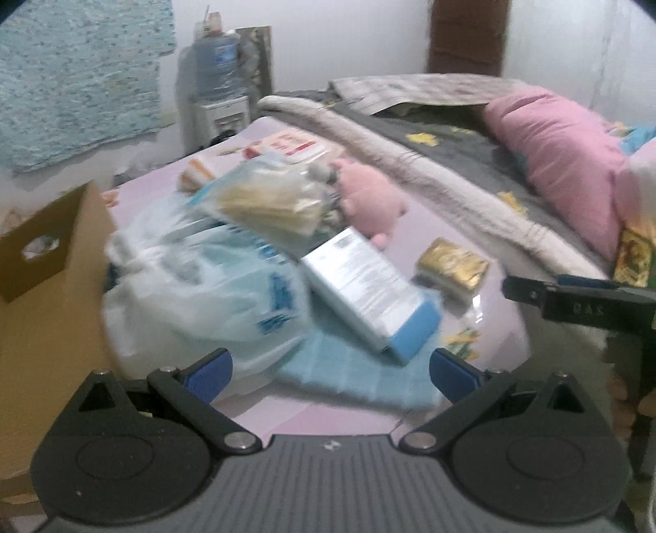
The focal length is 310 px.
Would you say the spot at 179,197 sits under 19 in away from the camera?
yes
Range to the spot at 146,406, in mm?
approximately 79 mm
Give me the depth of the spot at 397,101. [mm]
approximately 630 mm
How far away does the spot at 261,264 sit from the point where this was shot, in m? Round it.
approximately 0.24 m
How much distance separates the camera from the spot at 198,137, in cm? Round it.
approximately 161 cm
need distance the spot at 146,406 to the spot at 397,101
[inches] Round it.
approximately 30 in
